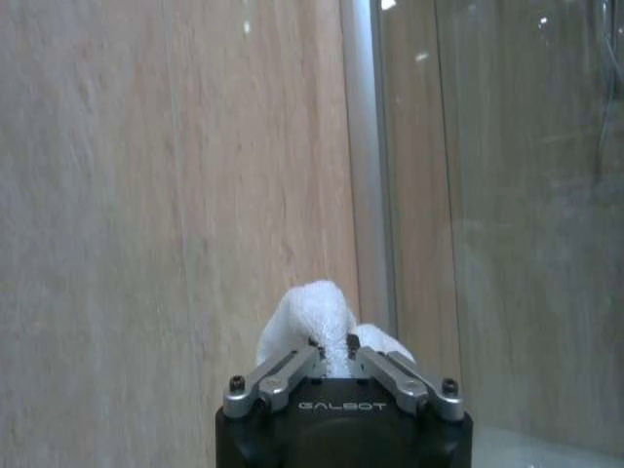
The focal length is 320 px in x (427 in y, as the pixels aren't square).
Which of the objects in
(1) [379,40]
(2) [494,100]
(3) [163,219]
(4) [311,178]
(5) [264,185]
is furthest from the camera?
(1) [379,40]

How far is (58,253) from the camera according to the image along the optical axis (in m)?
0.16

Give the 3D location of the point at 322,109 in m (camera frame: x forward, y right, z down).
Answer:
(0.368, 0.008, -0.109)

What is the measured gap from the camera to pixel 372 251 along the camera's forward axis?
410mm

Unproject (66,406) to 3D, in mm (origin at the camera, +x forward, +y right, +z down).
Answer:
(163, -128, 67)

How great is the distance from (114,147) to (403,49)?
13.80 inches

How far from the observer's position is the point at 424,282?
0.40 m

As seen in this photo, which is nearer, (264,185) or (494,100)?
(264,185)

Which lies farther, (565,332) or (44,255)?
(565,332)

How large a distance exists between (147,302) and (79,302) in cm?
3.7

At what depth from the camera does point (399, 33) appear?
0.41 meters

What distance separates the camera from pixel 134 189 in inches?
7.63

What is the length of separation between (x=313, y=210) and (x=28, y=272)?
0.24 m

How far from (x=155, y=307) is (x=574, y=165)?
0.42 metres

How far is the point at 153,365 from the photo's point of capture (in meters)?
0.20

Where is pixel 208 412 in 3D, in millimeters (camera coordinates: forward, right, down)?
(231, -78, 98)

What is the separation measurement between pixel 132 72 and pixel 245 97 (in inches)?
3.69

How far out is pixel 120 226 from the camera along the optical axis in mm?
186

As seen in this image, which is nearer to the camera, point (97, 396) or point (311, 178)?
point (97, 396)

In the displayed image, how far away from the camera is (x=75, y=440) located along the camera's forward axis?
0.541 feet

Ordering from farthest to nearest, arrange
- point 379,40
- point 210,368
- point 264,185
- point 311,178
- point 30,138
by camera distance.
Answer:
1. point 379,40
2. point 311,178
3. point 264,185
4. point 210,368
5. point 30,138

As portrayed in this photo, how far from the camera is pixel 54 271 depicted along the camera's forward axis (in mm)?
160

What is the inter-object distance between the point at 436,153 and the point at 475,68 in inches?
3.37
